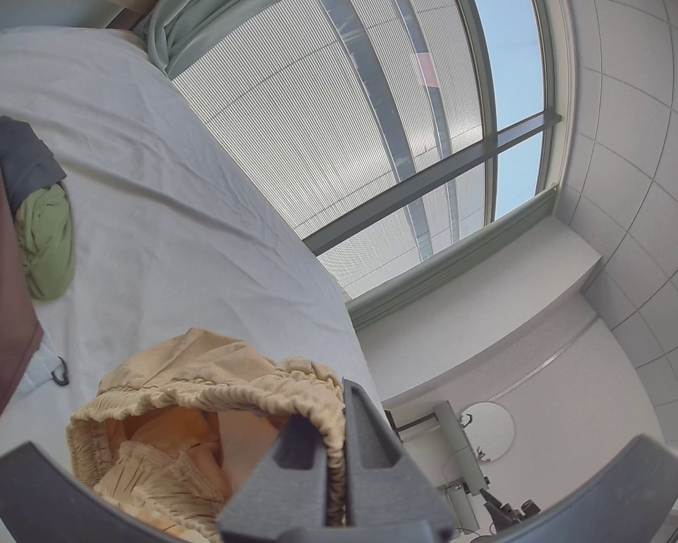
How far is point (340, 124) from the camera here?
42.78 inches

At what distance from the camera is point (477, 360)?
1.944 meters

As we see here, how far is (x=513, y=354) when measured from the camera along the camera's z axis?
6.896ft

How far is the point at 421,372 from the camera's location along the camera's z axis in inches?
74.24

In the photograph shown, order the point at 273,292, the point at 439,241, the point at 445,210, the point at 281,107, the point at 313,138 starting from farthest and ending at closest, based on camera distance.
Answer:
the point at 439,241, the point at 445,210, the point at 313,138, the point at 281,107, the point at 273,292

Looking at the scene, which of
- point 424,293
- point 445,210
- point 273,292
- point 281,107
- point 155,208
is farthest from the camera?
point 424,293

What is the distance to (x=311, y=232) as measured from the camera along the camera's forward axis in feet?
5.139

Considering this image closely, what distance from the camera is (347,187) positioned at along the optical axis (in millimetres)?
1398

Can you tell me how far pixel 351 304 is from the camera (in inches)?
78.83

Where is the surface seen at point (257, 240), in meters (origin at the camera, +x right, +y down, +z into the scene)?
(-0.293, -0.112, 0.762)

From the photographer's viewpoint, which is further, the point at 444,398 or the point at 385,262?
the point at 444,398

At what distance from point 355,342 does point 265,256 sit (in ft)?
2.740

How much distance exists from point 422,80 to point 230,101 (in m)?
1.064

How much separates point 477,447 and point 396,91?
131.80 inches

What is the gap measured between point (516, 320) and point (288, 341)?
2142 mm

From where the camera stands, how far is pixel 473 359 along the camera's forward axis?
184.7 cm

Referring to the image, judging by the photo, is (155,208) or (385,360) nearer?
(155,208)

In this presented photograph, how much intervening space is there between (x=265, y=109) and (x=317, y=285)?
95.2 centimetres

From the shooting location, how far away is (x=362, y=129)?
114.1 cm

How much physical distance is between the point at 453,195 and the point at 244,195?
1.551 metres

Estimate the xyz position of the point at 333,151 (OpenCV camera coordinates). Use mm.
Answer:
(-26, -696, 1191)

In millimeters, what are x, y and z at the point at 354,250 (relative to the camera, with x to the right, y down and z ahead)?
(119, -161, 1701)
